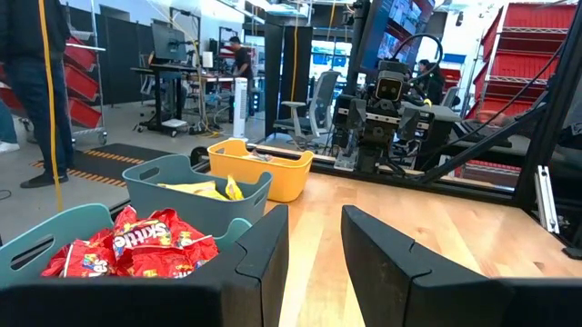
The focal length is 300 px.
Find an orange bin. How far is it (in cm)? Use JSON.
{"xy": [231, 163], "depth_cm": 56.4}
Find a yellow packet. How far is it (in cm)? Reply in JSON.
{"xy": [233, 191], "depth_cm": 46.7}
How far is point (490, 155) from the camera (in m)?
1.039
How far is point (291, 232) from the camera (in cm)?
47.6
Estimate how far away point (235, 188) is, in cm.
47.7
